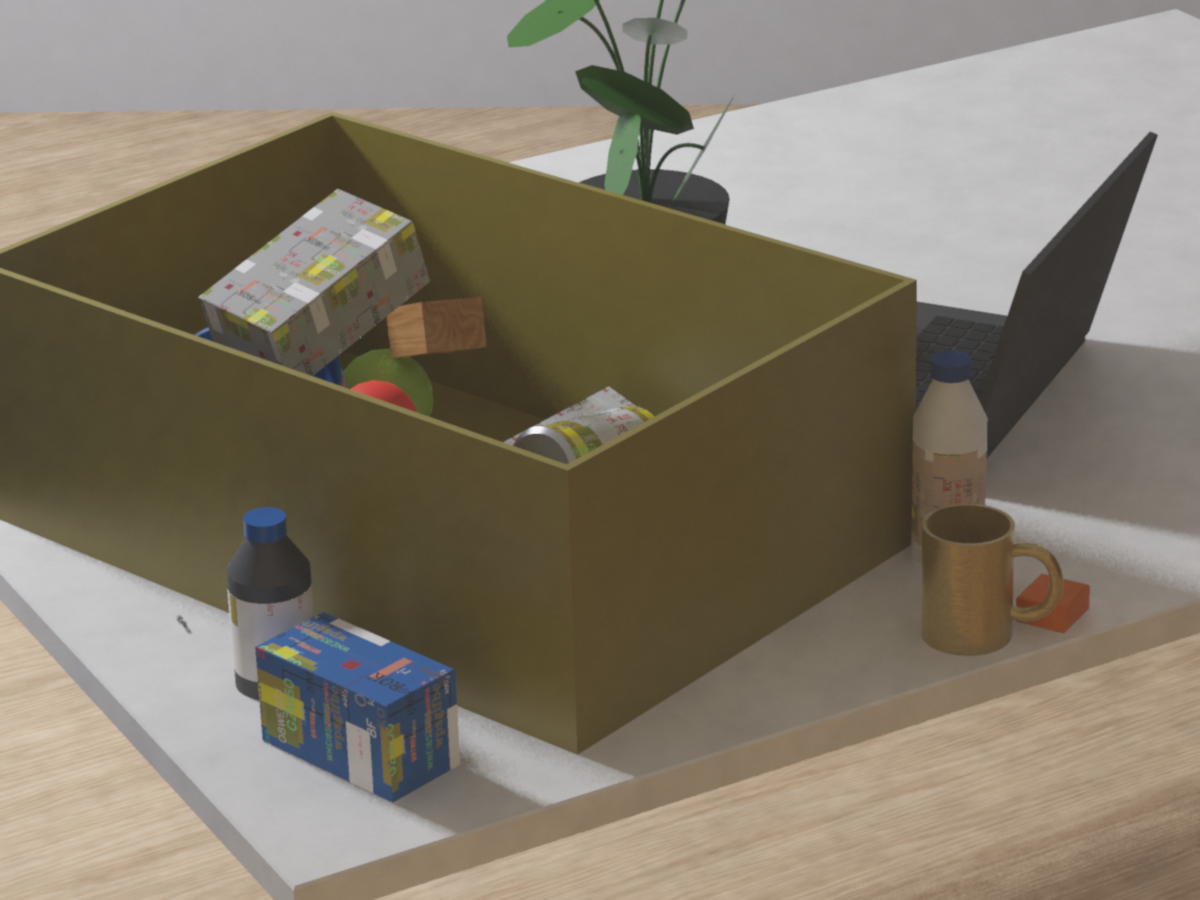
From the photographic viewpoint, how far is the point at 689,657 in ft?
8.609

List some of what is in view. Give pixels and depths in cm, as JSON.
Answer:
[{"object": "block", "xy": [436, 327], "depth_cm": 290.4}]

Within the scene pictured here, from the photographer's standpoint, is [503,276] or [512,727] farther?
[503,276]

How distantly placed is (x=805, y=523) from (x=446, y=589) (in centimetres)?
28.8

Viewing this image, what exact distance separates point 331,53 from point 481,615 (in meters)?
3.154

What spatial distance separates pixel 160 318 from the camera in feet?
9.758

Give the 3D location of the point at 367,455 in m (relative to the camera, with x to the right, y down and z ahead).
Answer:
(-0.163, 0.004, 2.581)

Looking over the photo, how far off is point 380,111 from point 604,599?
3.194 meters

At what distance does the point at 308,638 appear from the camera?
8.370 ft

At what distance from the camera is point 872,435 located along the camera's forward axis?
2.735 meters

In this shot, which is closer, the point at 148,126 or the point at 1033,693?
the point at 1033,693

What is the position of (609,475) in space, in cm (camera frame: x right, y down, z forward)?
(0.6, 1.7, 249.1)

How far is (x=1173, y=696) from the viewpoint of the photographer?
3961 millimetres

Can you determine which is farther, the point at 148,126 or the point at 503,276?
the point at 148,126

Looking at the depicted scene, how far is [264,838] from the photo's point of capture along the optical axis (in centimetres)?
246.1

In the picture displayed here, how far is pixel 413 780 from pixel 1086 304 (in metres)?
0.854

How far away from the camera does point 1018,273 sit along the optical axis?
3.287 meters

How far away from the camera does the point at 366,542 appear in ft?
8.581
